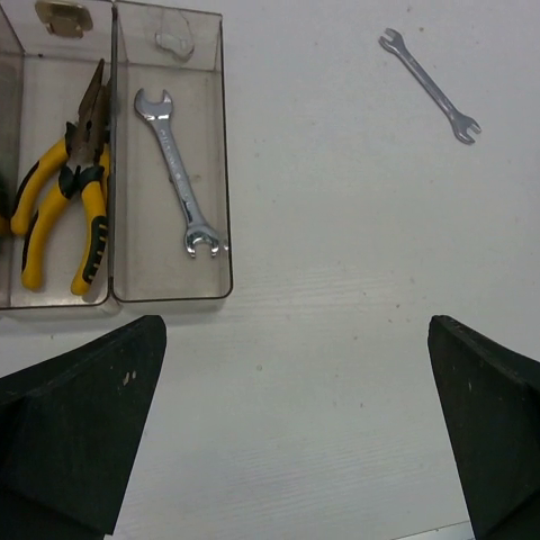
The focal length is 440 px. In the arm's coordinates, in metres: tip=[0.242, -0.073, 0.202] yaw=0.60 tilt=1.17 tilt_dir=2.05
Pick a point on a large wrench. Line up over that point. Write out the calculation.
Large wrench: at (155, 113)
Going straight down, the gripper lands at: (234, 366)
Error right in the picture ≈ -0.076 m
Error up in the picture ≈ 0.207 m
Picture right, in the arm's axes = (cos(yaw), sin(yaw)) = (cos(0.60), sin(0.60)) = (0.825, 0.565)
Picture up, in the arm's axes = (-sin(yaw), cos(yaw)) = (-0.565, 0.825)
Move = error right * picture right + error up * picture up = -0.076 * (0.825, 0.565) + 0.207 * (-0.565, 0.825) = (-0.180, 0.128) m
Target = tip + move = (0.242, -0.073) + (-0.180, 0.128) = (0.062, 0.055) m
Distance to move = sqrt((-0.180)^2 + 0.128^2) = 0.221 m
Lined up before moving (within 0.02 m)? 0.221 >= 0.02, so no
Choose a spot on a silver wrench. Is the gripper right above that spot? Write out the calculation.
Silver wrench: at (460, 123)
Going straight down, the gripper lands at: (234, 366)
Error right in the picture ≈ 0.220 m
Error up in the picture ≈ 0.249 m
Picture right, in the arm's axes = (cos(yaw), sin(yaw)) = (cos(0.60), sin(0.60)) = (0.825, 0.565)
Picture up, in the arm's axes = (-sin(yaw), cos(yaw)) = (-0.565, 0.825)
Move = error right * picture right + error up * picture up = 0.220 * (0.825, 0.565) + 0.249 * (-0.565, 0.825) = (0.041, 0.330) m
Target = tip + move = (0.242, -0.073) + (0.041, 0.330) = (0.283, 0.257) m
Distance to move = sqrt(0.041^2 + 0.330^2) = 0.333 m
Lined up (within 0.02 m)? 0.333 >= 0.02, so no
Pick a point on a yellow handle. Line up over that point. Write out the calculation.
Yellow handle: at (51, 162)
Going straight down, the gripper lands at: (234, 366)
Error right in the picture ≈ -0.144 m
Error up in the picture ≈ 0.145 m
Picture right, in the arm's axes = (cos(yaw), sin(yaw)) = (cos(0.60), sin(0.60)) = (0.825, 0.565)
Picture up, in the arm's axes = (-sin(yaw), cos(yaw)) = (-0.565, 0.825)
Move = error right * picture right + error up * picture up = -0.144 * (0.825, 0.565) + 0.145 * (-0.565, 0.825) = (-0.201, 0.038) m
Target = tip + move = (0.242, -0.073) + (-0.201, 0.038) = (0.041, -0.035) m
Distance to move = sqrt((-0.201)^2 + 0.038^2) = 0.205 m
Lined up before moving (within 0.02 m)? 0.205 >= 0.02, so no
